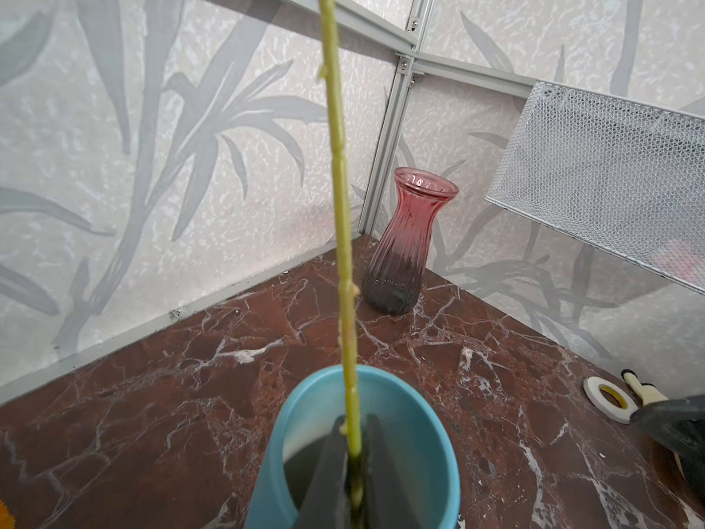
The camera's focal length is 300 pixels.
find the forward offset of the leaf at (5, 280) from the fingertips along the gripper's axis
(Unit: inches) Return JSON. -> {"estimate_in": 7.4}
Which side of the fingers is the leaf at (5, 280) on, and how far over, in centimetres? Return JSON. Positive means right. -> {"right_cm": -33.0}
